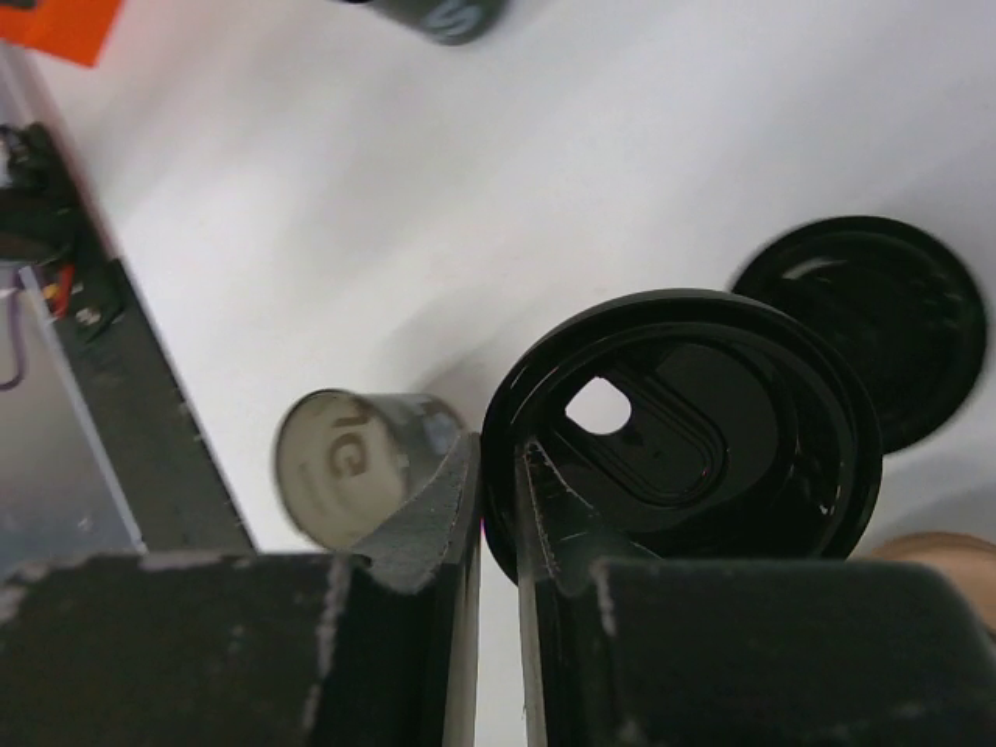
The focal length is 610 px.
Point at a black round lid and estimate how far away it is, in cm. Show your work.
Position in the image: (873, 284)
Edges: (800, 227), (964, 400)
Size in the image = √((964 - 800)² + (400 - 227)²) = 238 px
Real size ≈ 8.2 cm
Distance from the camera = focal length × real size / size in the image = 610 × 8.2 / 238 = 21.0 cm
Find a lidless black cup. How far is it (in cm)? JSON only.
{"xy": [354, 455], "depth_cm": 30.4}
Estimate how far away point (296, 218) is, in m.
0.43
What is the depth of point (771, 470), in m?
0.15
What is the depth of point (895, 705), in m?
0.03
